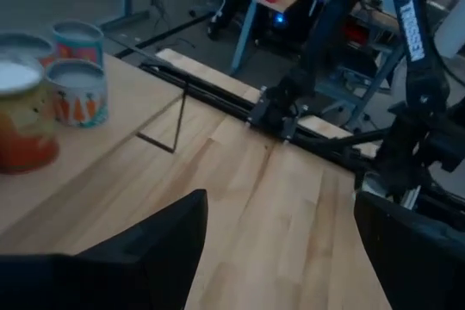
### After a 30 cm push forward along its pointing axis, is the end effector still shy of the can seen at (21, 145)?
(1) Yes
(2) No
2

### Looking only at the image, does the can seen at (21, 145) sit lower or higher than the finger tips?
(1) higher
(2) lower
1

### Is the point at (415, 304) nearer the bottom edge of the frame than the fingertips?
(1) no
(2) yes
2

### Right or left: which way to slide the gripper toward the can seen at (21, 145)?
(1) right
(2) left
2

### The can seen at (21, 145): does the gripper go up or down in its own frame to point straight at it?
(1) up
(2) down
2

